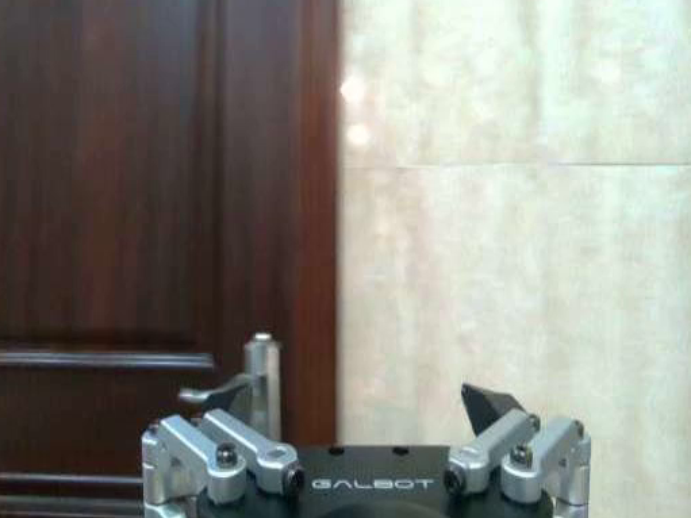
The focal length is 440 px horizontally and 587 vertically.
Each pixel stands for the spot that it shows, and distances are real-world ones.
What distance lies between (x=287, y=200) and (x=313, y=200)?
12.5 cm

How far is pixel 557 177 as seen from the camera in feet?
1.748

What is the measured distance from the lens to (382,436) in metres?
0.547

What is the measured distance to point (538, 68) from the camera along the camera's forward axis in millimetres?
536

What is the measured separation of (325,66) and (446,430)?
14.20 inches

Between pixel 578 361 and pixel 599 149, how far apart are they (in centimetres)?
19.2

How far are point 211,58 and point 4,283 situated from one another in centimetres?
41.5

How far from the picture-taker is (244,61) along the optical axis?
0.649m

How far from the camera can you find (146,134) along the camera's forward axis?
0.657 metres

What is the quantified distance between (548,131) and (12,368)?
80.7cm

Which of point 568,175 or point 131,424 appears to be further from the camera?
point 131,424

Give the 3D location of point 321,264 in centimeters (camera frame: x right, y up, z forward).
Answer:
(-3.0, -0.4, 52.4)

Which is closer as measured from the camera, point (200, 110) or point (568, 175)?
point (568, 175)

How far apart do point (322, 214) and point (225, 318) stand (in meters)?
0.222

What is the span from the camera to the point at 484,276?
535mm

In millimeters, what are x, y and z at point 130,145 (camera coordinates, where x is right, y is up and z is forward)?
(-329, 131, 659)

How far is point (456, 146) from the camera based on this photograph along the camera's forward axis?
539mm

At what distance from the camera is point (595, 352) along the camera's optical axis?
527 mm

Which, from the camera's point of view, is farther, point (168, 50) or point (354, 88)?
point (168, 50)

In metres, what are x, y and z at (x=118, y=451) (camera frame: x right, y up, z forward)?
(-0.345, -0.218, 0.657)

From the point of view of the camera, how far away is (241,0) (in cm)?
65.0
